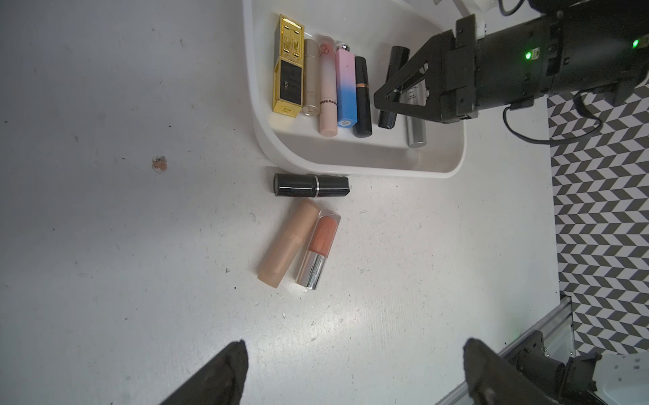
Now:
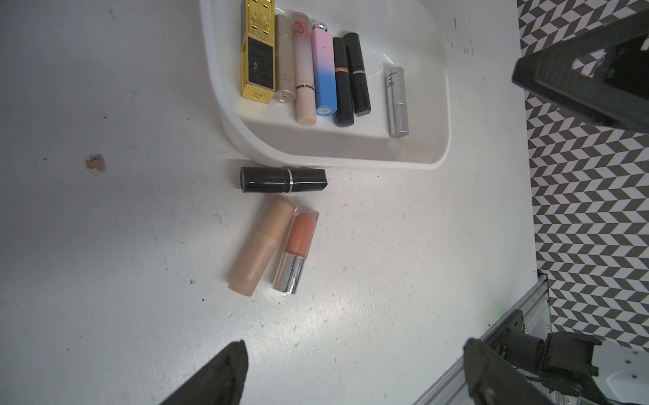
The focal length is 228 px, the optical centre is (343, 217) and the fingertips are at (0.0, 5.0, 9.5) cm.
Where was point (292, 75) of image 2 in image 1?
[317, 92]
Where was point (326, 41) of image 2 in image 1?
[348, 60]
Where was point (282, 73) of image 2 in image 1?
[308, 90]
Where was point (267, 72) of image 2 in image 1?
[296, 89]
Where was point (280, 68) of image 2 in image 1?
[307, 85]
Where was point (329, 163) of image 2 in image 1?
[349, 171]
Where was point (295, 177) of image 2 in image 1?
[321, 183]
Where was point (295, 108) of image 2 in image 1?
[319, 121]
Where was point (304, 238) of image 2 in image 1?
[326, 239]
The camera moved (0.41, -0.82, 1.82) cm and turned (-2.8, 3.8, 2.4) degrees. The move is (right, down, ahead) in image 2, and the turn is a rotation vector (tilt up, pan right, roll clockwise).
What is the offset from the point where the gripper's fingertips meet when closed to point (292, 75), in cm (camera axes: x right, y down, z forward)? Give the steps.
Match in image 1: (317, 92)
Lens distortion: small
With the camera's turn undone = (317, 92) rotated by (2.8, -3.8, -2.4) degrees = (295, 77)
Parallax in x = 295 - 292 = 3 px, too small to triangulate
Depth ~ 21.7 cm
Right of the camera ~ -5.0 cm
Down from the camera ~ -12.8 cm
Offset = (right, down, depth) - fingertips = (-5.0, -12.8, 21.7) - (0.0, 5.0, 9.5) = (-5.0, -17.8, 12.2) cm
Is that point where the fingertips would close? no
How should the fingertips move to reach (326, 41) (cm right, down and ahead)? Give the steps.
Match in image 1: (348, 60)
Lens distortion: small
With the camera's turn undone = (348, 60) rotated by (2.8, -3.8, -2.4) degrees = (326, 43)
Parallax in y = 43 - 41 = 2 px, too small to triangulate
Depth ~ 23.5 cm
Right of the camera ~ -1.8 cm
Down from the camera ~ -17.1 cm
Offset = (right, down, depth) - fingertips = (-1.8, -17.1, 23.5) - (0.0, 5.0, 9.5) = (-1.8, -22.1, 14.0) cm
Is that point where the fingertips would close? no
